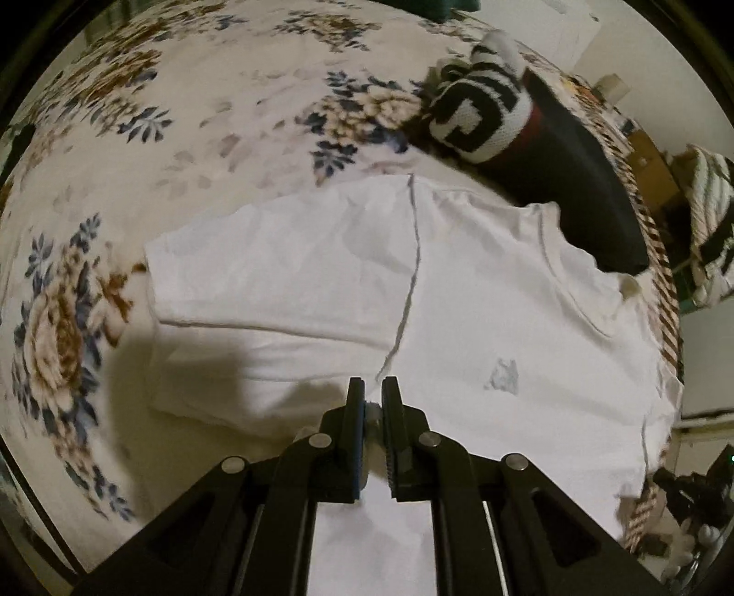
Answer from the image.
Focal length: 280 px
From where the picture was taken, the point at (567, 303) is about 23.8cm away.
The camera is separated from the point at (259, 101) by 21.1cm.
The real-world distance between the point at (528, 300) and the point at (259, 101) is approximately 33.4cm.
The range from the camera to the point at (528, 300) is 22.9cm.
The point at (472, 199) is at a depth of 23.5cm.
Between the point at (280, 230) and the point at (282, 468), the lens is nearest to the point at (282, 468).
The camera sees the point at (170, 147) at a depth of 17.5cm.
